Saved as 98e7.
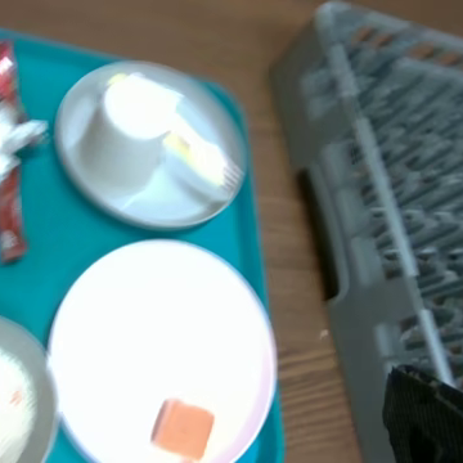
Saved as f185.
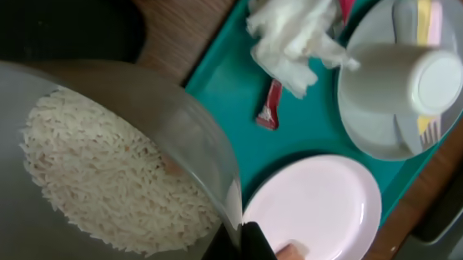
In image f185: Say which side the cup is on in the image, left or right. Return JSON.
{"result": "right"}
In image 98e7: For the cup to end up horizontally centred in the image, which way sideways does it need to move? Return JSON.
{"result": "right"}
